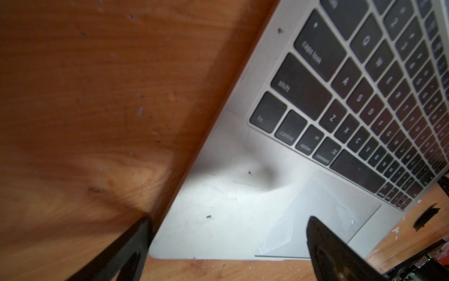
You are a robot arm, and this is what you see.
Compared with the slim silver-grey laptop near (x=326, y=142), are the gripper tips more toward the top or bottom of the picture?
bottom
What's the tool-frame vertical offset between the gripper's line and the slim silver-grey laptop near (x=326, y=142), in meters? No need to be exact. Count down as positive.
-0.04
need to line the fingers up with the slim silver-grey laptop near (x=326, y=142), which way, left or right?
right
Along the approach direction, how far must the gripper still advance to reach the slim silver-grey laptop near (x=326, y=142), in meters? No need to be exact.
0.03
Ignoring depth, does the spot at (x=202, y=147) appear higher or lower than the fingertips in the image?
higher
